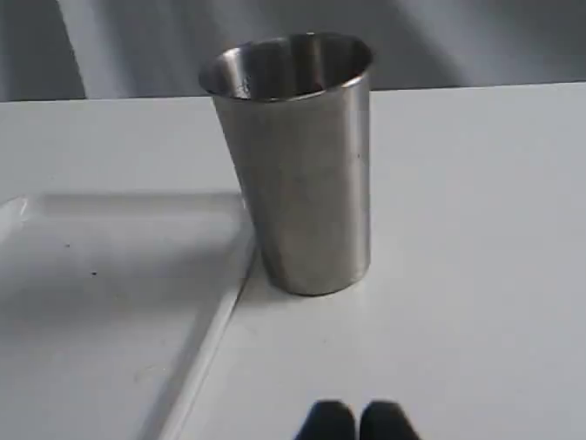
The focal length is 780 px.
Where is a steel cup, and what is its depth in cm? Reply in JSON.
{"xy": [301, 164], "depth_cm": 38.3}
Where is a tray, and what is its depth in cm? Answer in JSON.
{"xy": [26, 348], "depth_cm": 42.1}
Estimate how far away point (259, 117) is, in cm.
36.7
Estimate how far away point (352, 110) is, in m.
0.376
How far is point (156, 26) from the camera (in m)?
0.959
